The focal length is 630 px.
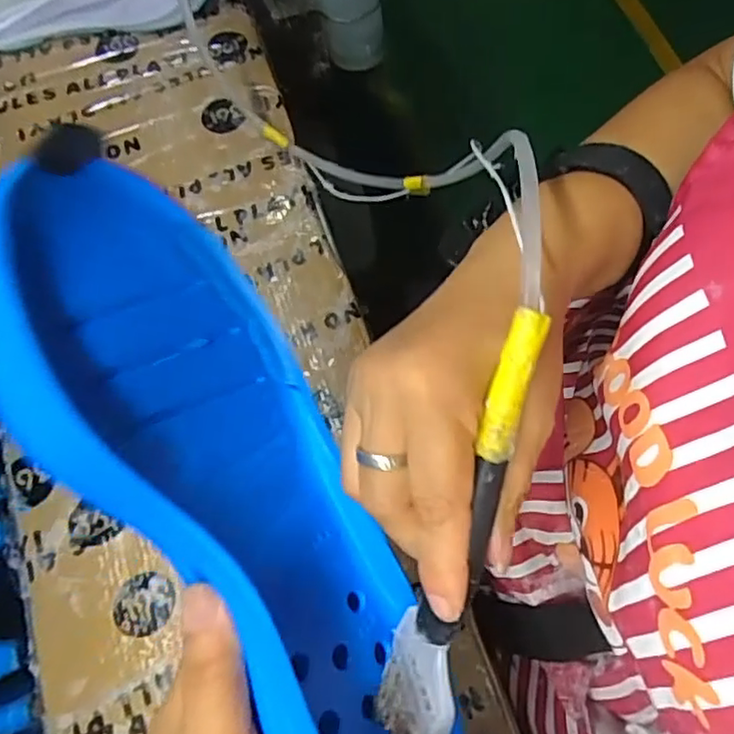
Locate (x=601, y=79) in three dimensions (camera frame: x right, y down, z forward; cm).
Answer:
(32.6, -40.0, 79.8)

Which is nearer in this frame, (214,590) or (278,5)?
(214,590)

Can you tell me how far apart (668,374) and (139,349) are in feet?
0.60

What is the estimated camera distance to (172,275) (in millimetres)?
252

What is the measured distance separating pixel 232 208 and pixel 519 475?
1.127 ft

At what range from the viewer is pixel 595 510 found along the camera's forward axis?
9.73 inches

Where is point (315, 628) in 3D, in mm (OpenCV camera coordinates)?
(-15, 94, 246)

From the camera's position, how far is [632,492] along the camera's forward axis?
211 mm

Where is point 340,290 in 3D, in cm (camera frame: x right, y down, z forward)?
(-1.4, -5.6, 44.9)

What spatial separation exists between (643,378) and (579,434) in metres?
0.07

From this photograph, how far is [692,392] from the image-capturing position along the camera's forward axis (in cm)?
19.5

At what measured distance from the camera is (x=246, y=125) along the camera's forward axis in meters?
0.50

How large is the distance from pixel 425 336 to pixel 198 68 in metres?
0.42

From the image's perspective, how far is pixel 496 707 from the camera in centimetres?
36.0

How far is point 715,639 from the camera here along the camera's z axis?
171 millimetres

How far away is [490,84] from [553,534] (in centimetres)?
65.7

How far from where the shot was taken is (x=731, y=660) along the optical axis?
167mm

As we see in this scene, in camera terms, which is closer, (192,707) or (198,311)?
(192,707)

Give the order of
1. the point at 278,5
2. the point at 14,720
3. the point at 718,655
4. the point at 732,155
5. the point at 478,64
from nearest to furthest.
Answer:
the point at 718,655
the point at 732,155
the point at 14,720
the point at 278,5
the point at 478,64

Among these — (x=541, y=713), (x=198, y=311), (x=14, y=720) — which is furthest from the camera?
(x=14, y=720)

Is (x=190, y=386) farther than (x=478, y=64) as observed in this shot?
No

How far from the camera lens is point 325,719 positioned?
23.3 cm
